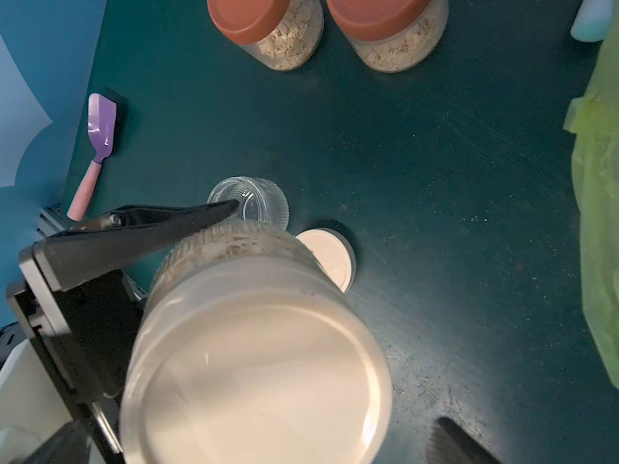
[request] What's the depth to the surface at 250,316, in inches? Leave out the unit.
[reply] 3.5
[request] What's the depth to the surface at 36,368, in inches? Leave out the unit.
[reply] 5.0
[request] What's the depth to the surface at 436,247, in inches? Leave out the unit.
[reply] 14.7
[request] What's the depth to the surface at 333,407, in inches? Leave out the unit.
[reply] 4.0
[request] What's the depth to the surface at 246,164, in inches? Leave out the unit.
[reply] 17.7
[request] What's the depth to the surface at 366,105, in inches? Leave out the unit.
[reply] 15.4
